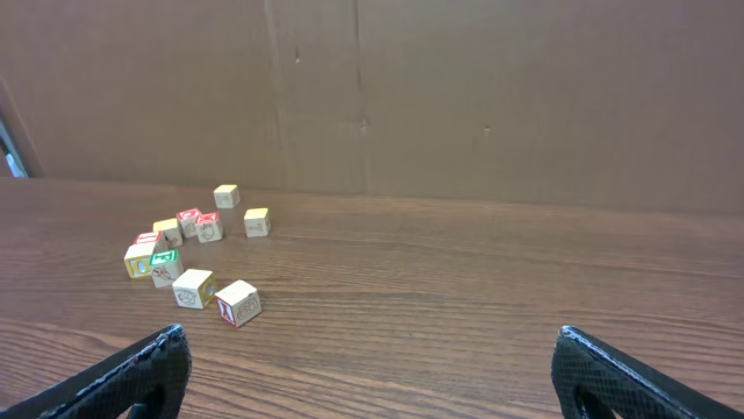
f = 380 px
Are my jaws positioned on the right of the pale block @ (194, 285)? Return a boolean.
=> True
Would the fingertips end up beyond the pale wooden letter cube @ (238, 303) if the gripper moved forward exactly 38 cm? Return a boolean.
=> True
If the goal is to move the gripper toward the pale wooden letter cube @ (238, 303), is the correct sideways direction left or right?
=> Left
